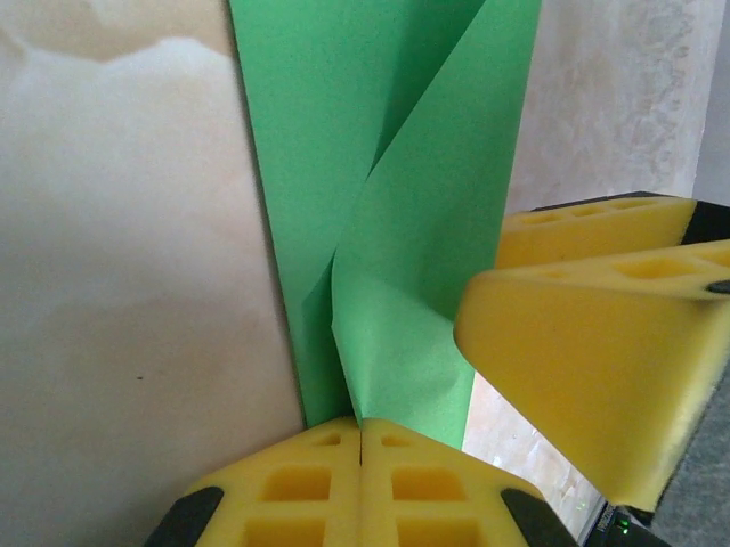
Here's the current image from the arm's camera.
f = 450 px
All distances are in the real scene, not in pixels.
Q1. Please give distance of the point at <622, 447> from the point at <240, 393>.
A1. around 58 mm

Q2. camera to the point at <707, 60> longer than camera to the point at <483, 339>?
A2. yes

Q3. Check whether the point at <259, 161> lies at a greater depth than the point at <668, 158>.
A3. no

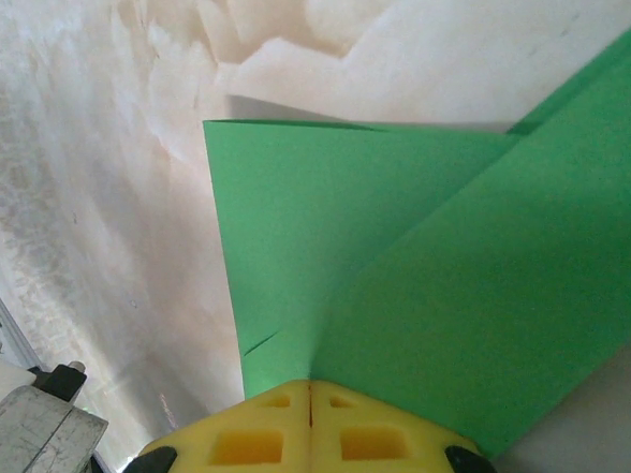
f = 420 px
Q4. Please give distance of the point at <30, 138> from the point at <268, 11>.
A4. around 192 mm

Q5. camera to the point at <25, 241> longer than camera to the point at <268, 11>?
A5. yes

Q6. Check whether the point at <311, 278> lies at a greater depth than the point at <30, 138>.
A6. no

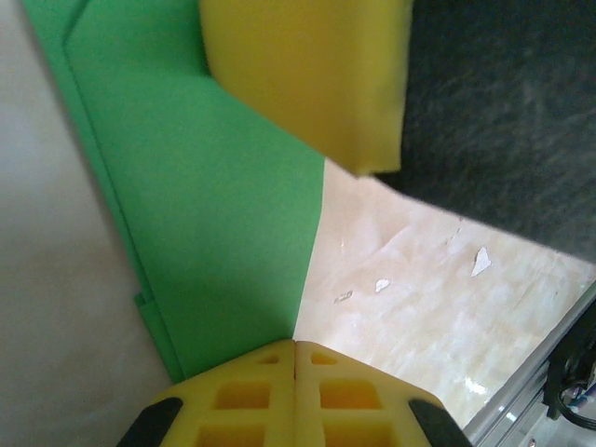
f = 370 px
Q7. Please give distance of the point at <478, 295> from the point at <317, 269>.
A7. around 100 mm

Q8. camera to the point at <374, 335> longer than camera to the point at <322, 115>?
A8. yes

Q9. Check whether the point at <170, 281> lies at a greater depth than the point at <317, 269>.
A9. no

